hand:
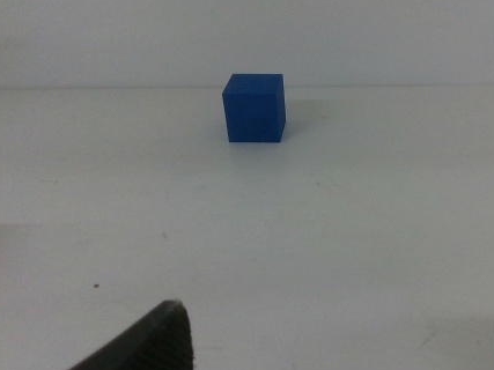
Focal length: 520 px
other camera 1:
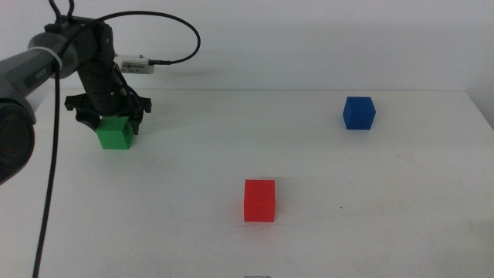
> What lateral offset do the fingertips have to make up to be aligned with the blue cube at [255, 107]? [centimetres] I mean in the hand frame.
Left: 7.1 cm.
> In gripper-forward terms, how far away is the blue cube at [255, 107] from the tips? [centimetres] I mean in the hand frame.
Approx. 39.3 cm.
